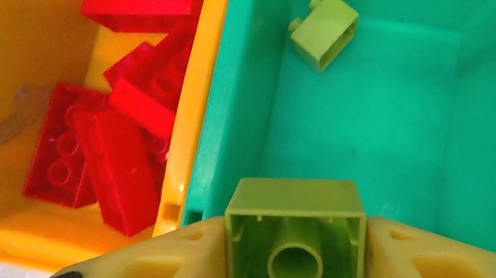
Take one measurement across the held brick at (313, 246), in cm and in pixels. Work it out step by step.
Actual size ≈ 3.1 cm
Endpoints: (226, 246), (364, 246)
Size in the image = 364 - 226 = 138 px
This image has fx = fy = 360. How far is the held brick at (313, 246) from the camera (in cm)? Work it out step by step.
Distance = focal length * actual size / size in the image = 360 * 3.1 / 138 = 8.1 cm
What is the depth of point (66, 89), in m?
0.20
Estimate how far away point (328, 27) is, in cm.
18.3
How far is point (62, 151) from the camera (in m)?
0.20
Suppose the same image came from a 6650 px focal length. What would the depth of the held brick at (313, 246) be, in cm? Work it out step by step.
Distance = focal length * actual size / size in the image = 6650 * 3.1 / 138 = 149.4 cm
